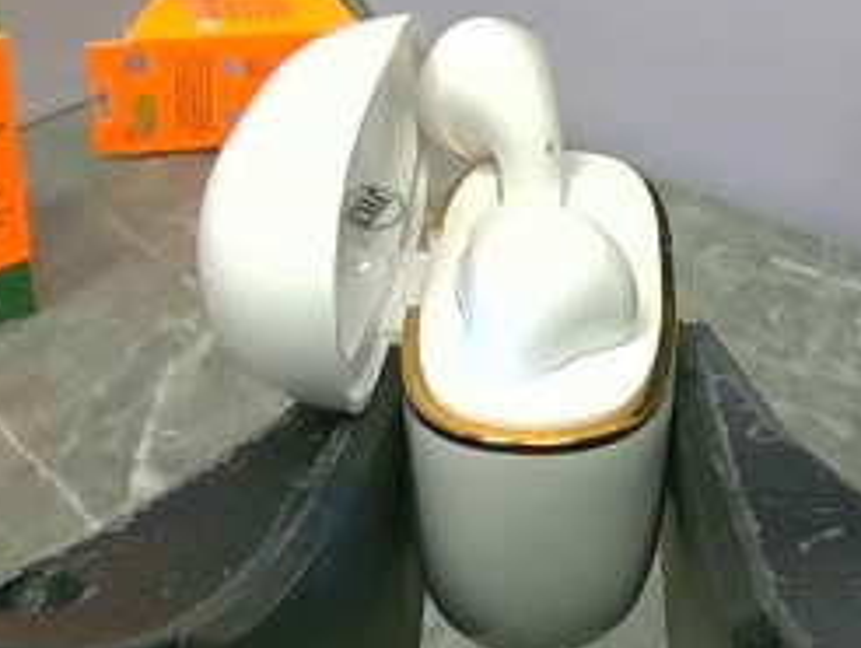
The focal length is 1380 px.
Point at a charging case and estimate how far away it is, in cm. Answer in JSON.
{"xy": [323, 264], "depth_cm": 10.3}
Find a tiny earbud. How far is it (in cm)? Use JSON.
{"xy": [488, 75], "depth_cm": 13.8}
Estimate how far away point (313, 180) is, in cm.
10.7
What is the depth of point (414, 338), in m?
0.114
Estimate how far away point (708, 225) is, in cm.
77.7
